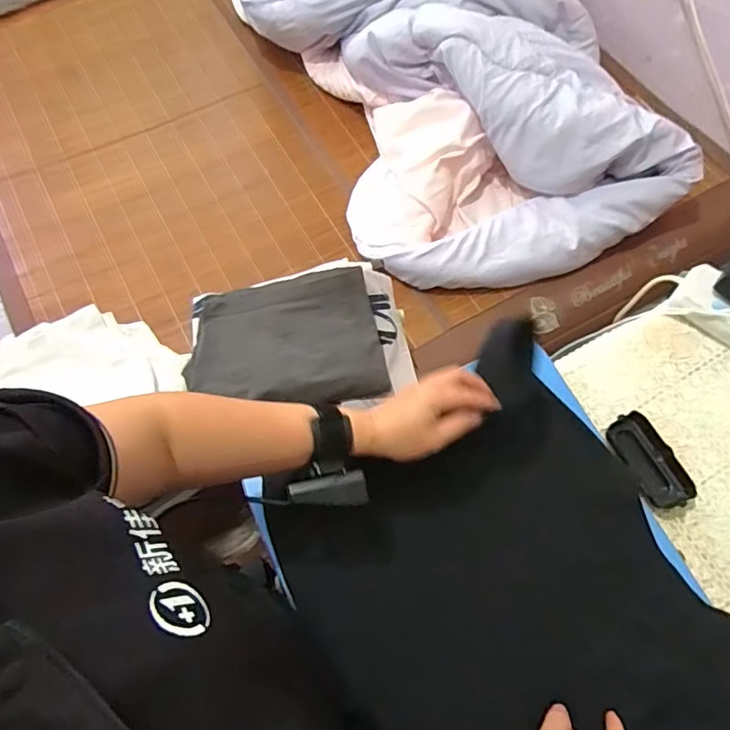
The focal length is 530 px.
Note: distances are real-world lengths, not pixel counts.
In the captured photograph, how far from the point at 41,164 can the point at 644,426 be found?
137.5 cm

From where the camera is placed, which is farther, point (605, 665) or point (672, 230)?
point (672, 230)

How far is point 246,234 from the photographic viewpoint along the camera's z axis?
3.868 feet

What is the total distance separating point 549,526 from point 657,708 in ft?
0.612

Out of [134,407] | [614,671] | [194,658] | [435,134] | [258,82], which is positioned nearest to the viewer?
[194,658]

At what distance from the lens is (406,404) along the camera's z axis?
484mm

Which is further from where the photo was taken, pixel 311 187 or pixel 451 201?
pixel 311 187

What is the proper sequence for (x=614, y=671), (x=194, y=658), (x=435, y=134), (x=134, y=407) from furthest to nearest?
(x=435, y=134) → (x=614, y=671) → (x=134, y=407) → (x=194, y=658)

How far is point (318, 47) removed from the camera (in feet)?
4.173

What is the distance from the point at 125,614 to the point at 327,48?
1368mm

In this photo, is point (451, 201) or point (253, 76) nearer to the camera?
point (451, 201)

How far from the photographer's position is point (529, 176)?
3.427 feet

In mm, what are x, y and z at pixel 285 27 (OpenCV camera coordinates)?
(-183, -770, 1218)

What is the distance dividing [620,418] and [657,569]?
0.549 ft

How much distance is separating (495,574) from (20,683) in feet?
1.637

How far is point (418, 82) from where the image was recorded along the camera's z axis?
3.625ft

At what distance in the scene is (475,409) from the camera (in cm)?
50.7

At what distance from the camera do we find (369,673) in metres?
0.517

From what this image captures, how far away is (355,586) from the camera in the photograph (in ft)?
1.824

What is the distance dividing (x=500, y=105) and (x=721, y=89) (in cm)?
55.1

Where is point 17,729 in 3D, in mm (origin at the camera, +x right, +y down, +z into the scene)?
(-102, 108, 151)

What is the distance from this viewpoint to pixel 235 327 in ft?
2.580

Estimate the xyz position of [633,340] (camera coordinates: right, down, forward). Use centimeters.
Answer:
(34.5, -3.1, 68.9)
